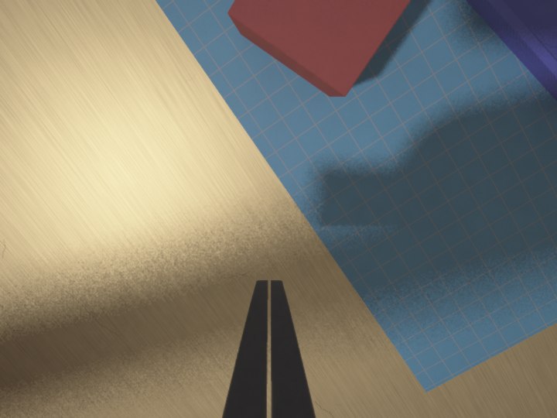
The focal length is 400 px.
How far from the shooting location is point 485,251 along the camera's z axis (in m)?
0.201

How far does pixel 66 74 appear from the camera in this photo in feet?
0.589

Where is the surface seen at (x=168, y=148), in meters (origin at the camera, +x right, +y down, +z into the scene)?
(-0.051, -0.028, 0.188)

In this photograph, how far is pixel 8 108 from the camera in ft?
0.602

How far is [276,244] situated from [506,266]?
0.116m

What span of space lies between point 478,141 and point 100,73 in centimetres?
17.4

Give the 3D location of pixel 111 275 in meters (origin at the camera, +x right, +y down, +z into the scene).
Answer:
(-0.085, 0.034, 0.205)

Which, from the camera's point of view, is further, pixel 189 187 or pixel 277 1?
pixel 189 187

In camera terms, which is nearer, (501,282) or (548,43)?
(548,43)

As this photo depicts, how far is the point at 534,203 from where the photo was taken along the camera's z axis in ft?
0.637

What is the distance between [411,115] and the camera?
183 millimetres

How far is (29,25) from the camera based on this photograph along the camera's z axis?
0.571 ft

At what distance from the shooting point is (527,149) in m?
0.187

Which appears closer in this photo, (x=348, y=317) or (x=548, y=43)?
(x=548, y=43)

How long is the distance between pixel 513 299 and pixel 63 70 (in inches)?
9.58

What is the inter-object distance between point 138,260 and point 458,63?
17.6 cm

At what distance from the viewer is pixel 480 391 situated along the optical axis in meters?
0.223
